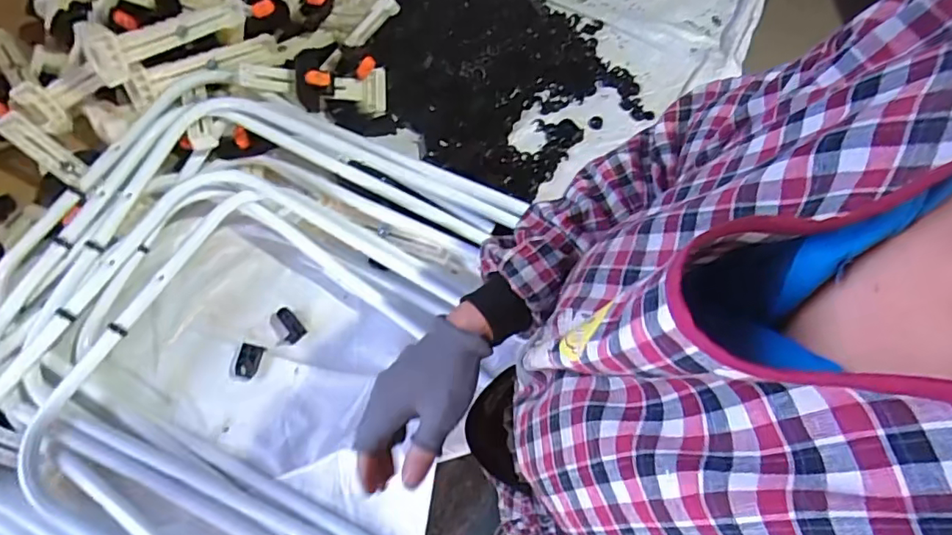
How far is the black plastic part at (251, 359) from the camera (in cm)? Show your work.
Edge pixels: (254, 344), (241, 378)
Actual size ≈ 4.3 cm
Size in the image = √((254 − 241)² + (378 − 344)²) = 36 px
Focal length ≈ 570 px
Distance from the camera = focal length × actual size ÷ size in the image = 570 × 4.3 ÷ 36 = 68.1 cm
